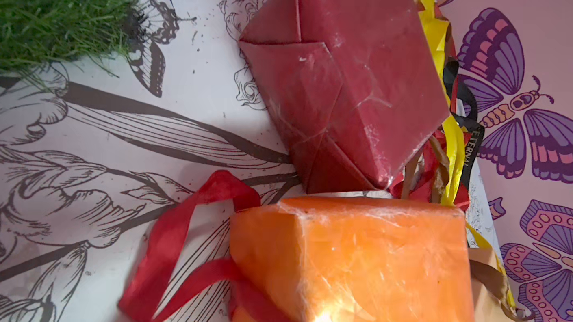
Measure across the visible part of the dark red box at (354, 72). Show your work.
True size: about 14.8 cm
Endpoints: (264, 102), (429, 48)
Size in the image = sqrt((429 - 264)^2 + (102 - 48)^2) = 174 px
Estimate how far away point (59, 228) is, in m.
0.14
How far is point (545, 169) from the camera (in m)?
0.49
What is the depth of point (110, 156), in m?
0.15
